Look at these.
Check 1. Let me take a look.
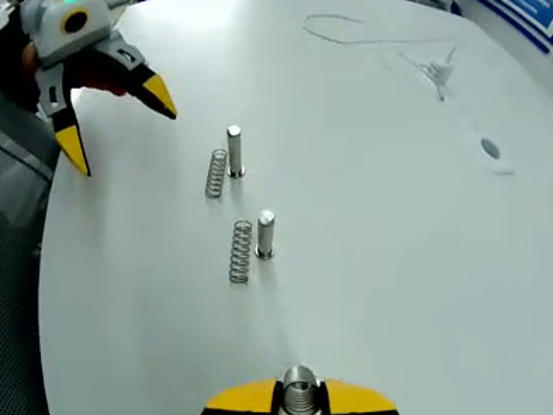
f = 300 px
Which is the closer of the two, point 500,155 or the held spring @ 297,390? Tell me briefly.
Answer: The nearer one is the held spring @ 297,390.
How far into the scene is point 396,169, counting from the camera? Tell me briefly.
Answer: Depth: 0.316m.
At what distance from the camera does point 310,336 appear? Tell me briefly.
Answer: That's 0.216m.
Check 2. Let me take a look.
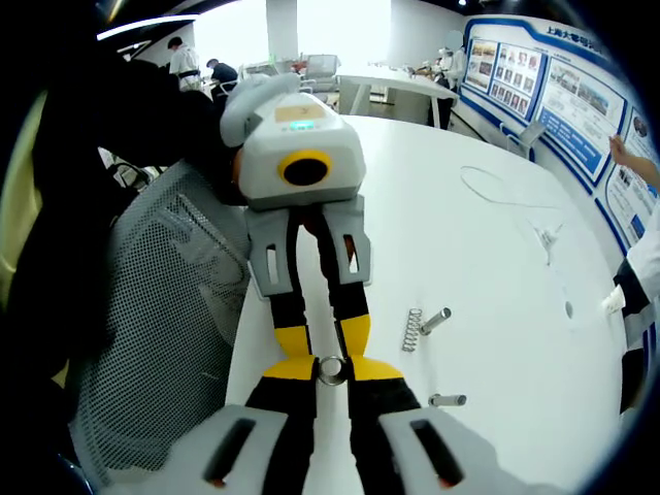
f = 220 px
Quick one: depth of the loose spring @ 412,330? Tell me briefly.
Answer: The loose spring @ 412,330 sits about 0.237m away.
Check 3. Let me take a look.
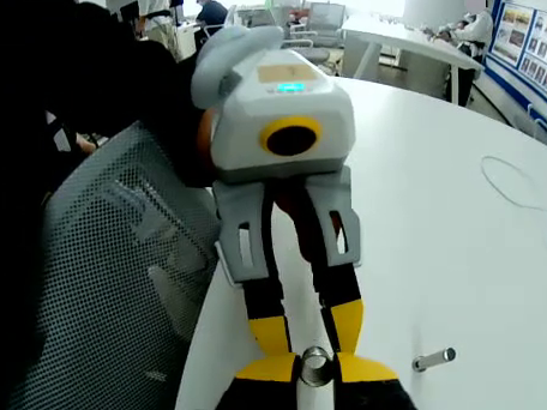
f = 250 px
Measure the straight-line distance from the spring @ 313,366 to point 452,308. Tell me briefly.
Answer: The distance is about 0.208m.
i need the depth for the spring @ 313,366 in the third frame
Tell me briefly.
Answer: Looks like 0.102m.
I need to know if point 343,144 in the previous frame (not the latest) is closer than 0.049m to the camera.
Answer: no
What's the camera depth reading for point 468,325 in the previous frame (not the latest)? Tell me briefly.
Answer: Looks like 0.238m.
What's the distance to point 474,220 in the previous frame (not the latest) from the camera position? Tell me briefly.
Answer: It's 0.352m away.
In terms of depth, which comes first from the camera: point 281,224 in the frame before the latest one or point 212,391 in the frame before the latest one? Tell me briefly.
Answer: Point 281,224 in the frame before the latest one sits closer.
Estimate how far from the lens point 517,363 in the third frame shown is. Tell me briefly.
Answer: Its depth is about 0.140m.
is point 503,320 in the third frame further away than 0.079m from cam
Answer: yes
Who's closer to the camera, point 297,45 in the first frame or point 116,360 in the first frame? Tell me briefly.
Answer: Point 116,360 in the first frame, I think.
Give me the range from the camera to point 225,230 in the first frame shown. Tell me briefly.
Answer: Approximately 0.263m.
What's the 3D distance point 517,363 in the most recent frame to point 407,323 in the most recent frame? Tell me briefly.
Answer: It comes to 0.168m.
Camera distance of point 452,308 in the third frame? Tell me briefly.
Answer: Close to 0.207m.
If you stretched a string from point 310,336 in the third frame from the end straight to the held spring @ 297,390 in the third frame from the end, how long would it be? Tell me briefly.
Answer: Looks like 0.120m.
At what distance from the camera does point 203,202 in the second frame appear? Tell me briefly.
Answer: Roughly 0.235m.
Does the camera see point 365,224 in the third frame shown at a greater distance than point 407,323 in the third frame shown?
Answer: yes
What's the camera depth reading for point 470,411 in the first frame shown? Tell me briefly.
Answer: It's about 0.177m away.
